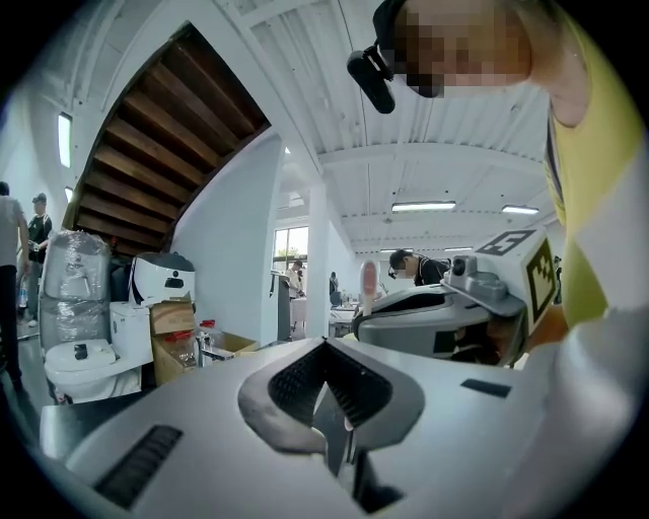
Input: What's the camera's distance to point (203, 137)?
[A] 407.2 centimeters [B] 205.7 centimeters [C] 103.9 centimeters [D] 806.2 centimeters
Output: C
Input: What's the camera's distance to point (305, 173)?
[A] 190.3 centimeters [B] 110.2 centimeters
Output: A
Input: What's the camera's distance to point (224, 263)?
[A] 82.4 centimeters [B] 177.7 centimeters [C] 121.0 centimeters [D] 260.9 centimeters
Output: C
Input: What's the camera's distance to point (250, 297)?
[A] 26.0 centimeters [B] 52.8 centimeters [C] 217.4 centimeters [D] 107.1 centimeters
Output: D
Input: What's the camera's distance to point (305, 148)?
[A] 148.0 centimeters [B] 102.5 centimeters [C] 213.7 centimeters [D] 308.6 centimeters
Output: A
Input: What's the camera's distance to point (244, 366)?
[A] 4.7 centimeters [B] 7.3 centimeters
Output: B
